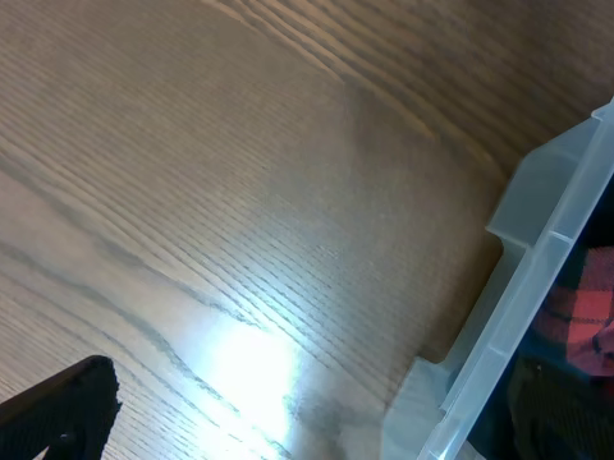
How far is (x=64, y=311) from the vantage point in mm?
323

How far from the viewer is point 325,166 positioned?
0.297 m

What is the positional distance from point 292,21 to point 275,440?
1.012ft

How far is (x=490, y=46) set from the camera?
28.1cm

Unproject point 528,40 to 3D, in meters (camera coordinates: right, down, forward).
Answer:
(0.149, -0.128, 0.278)

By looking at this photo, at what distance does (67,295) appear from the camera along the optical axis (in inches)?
12.67

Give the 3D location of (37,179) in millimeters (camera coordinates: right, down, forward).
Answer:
(-209, -39, 318)

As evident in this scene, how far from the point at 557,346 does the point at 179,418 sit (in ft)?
0.874

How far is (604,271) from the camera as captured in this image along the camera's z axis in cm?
16.2

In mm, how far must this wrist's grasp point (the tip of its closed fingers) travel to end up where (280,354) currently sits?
222

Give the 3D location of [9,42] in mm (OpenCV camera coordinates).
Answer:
(-228, -144, 314)

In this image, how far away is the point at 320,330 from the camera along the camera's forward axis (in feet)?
1.000

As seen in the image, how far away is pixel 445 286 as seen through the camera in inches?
11.59

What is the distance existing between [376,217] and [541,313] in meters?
0.132

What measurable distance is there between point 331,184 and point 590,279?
172 mm

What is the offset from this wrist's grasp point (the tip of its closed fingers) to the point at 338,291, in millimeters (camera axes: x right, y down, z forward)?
(24, 11, 207)

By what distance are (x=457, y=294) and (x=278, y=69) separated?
0.671ft

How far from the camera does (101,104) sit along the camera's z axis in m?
0.310

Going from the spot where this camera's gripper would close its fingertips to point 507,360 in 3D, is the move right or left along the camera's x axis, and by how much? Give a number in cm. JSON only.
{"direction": "right", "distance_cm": 8.0}

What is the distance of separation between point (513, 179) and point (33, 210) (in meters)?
0.357

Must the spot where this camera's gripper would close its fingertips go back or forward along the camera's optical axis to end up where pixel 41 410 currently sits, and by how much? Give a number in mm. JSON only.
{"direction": "back", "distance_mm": 22}

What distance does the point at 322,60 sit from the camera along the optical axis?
0.293 metres
